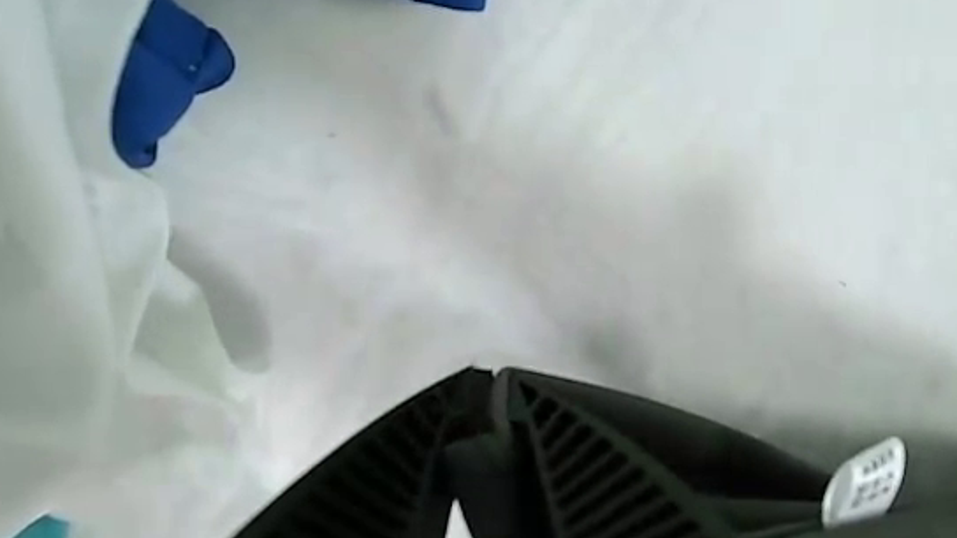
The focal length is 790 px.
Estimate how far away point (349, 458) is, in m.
0.106
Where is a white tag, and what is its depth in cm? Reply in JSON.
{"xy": [862, 491], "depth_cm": 16.0}
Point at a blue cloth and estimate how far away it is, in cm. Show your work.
Location: (178, 60)
Opposite edges: (115, 139), (201, 23)
Span in pixels = √((201 − 115)² + (139 − 23)²) = 144 px
True span ≈ 2.4 cm
Depth = focal length × true span ÷ span in pixels = 790 × 2.4 ÷ 144 = 13.2 cm
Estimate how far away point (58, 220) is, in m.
0.120
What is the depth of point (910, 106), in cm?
15.7
